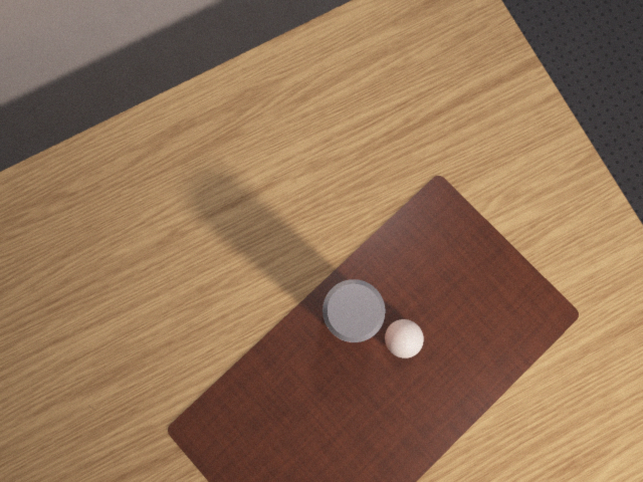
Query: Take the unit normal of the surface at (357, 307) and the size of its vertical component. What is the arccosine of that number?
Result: 0 degrees
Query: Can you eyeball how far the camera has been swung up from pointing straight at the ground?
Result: 9 degrees
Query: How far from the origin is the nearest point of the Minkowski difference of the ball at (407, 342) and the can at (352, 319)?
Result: 1.7 cm
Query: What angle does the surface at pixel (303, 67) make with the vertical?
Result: 90 degrees
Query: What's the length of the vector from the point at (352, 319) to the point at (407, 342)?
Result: 11.4 cm
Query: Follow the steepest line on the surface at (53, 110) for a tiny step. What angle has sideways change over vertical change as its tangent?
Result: 0 degrees
